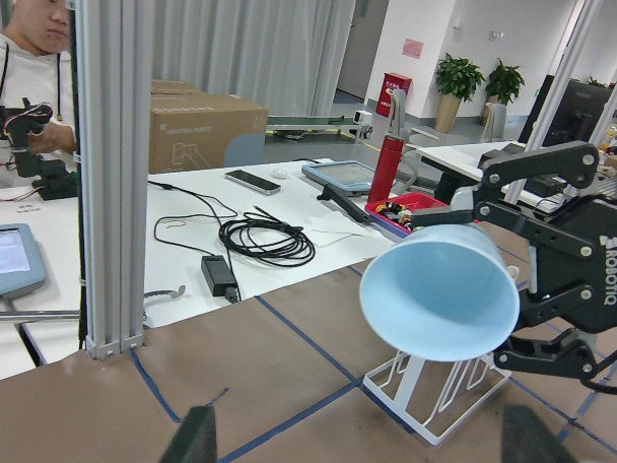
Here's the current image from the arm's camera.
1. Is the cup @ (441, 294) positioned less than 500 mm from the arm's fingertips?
Yes
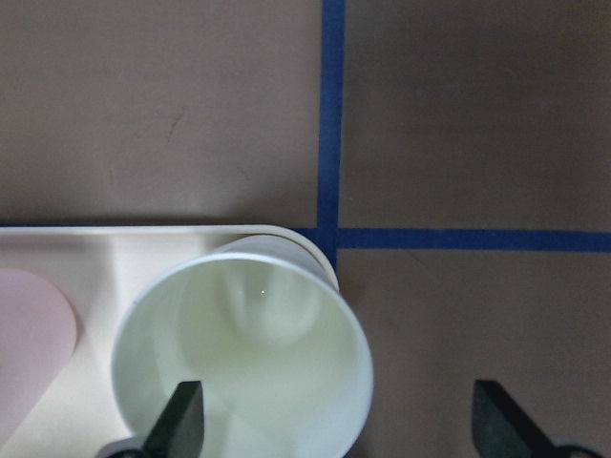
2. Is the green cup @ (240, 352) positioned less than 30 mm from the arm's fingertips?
No
